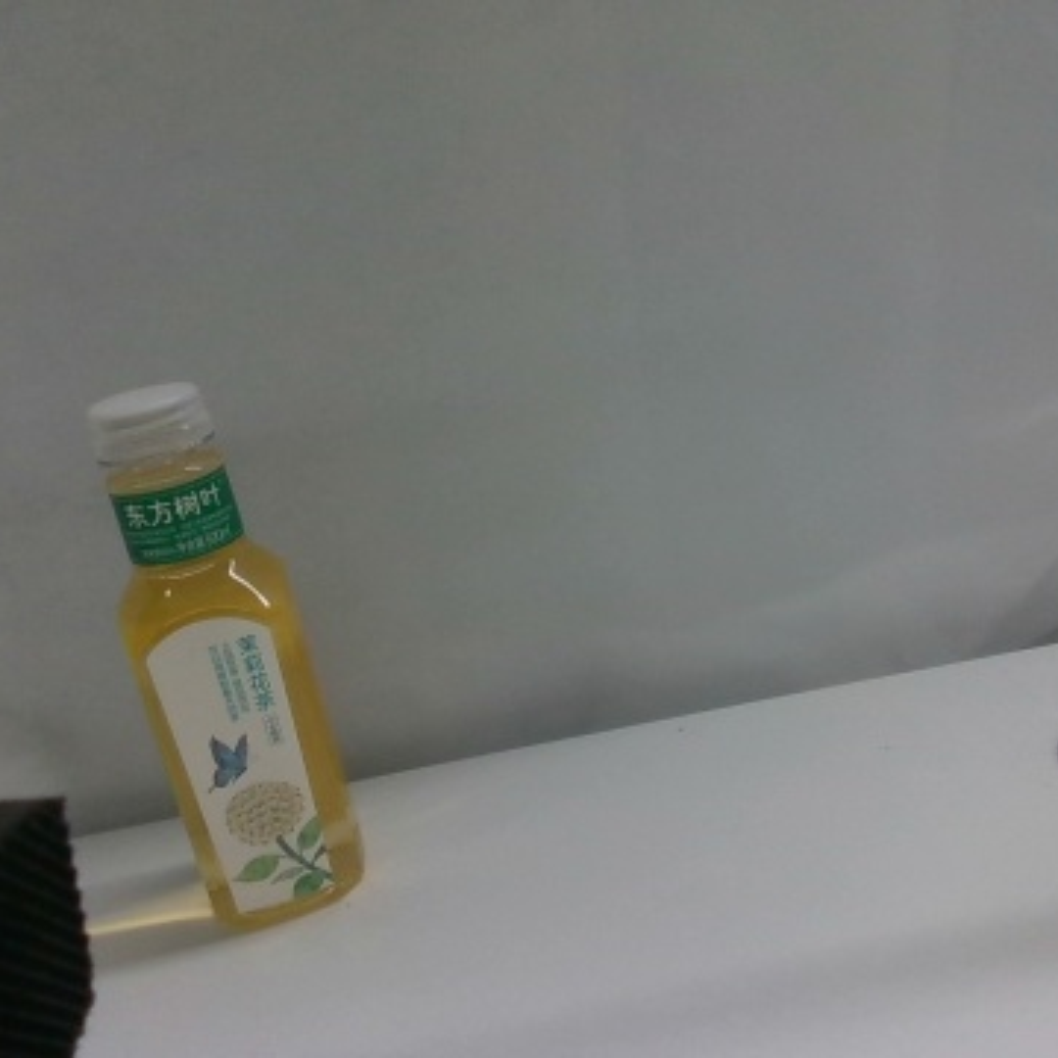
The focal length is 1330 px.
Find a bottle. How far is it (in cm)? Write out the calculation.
Location: (210, 612)
Opposite edges: (138, 391), (299, 913)
Apparent size = √((299 - 138)² + (913 - 391)²) = 546 px
Real size ≈ 21.3 cm
Distance from the camera = focal length × real size / apparent size = 1330 × 21.3 / 546 = 51.9 cm
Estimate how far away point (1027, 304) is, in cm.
60.4
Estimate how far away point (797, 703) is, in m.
0.622
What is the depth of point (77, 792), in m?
0.640
